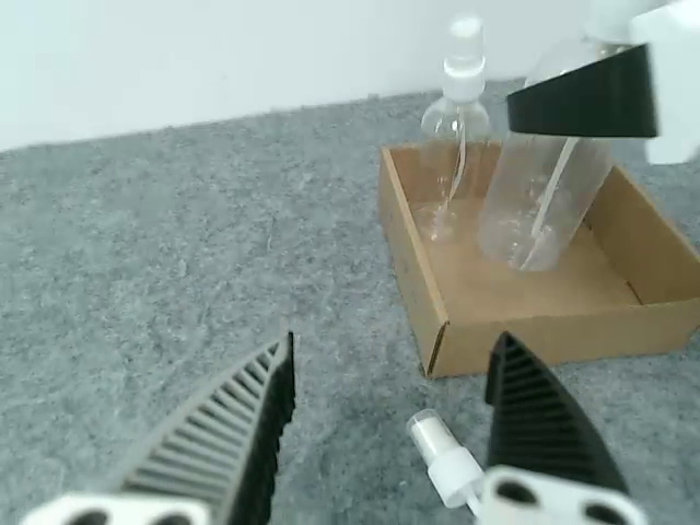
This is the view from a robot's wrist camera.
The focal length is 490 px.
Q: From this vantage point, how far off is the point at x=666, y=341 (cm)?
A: ~28.9 cm
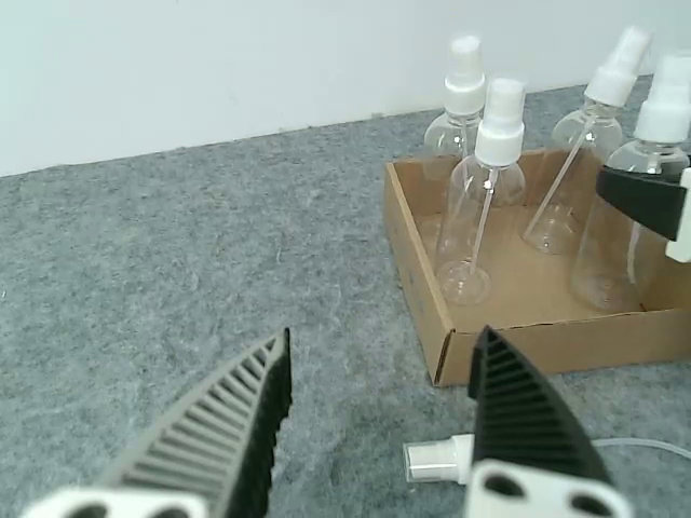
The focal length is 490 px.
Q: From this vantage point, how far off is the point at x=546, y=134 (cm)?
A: ~50.4 cm
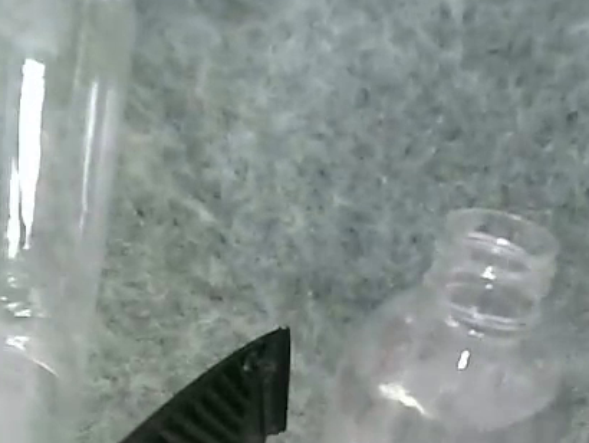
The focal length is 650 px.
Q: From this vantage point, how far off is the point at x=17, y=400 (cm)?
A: ~15.3 cm
